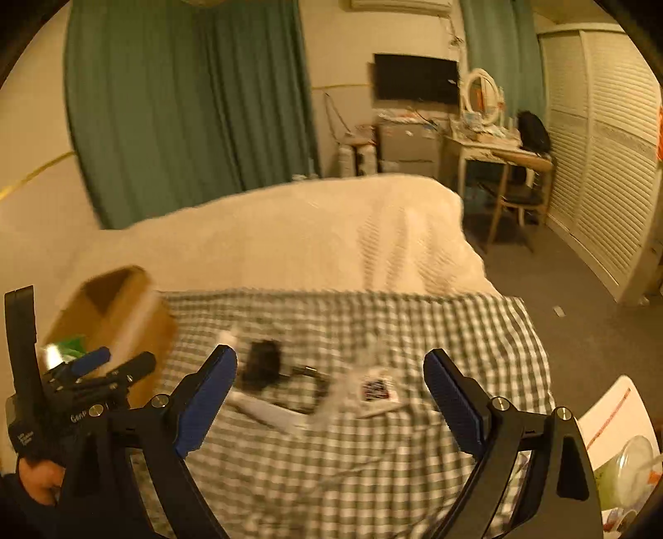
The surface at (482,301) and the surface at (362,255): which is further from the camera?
the surface at (362,255)

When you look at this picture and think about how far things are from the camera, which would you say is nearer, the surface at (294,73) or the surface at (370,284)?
the surface at (370,284)

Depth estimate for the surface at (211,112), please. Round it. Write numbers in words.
one hundred seventy-eight centimetres

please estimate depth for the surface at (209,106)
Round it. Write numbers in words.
one hundred seventy-four centimetres

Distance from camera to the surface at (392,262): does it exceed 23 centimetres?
yes

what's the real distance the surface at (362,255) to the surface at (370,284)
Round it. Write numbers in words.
seven centimetres

